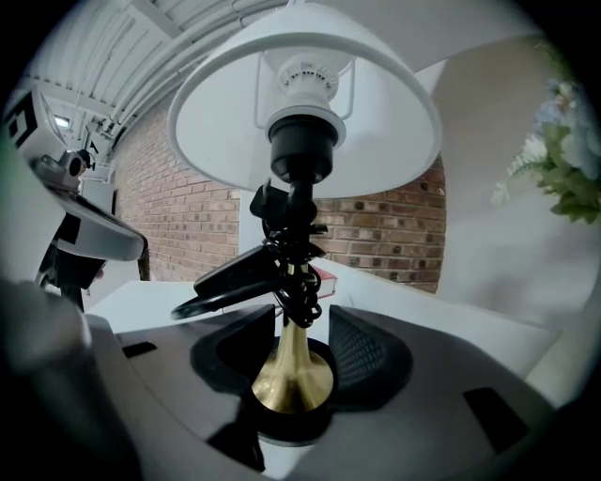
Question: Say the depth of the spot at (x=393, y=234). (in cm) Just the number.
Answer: 53.7

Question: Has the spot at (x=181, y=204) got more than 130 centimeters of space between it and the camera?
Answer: no

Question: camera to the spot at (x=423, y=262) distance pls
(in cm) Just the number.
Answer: 51.6

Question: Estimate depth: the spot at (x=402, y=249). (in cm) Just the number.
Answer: 53.3

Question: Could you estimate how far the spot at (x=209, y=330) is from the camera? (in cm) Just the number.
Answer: 5.8

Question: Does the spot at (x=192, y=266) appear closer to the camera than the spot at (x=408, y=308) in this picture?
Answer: no

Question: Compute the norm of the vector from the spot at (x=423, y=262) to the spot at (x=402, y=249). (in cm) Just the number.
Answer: 12.8

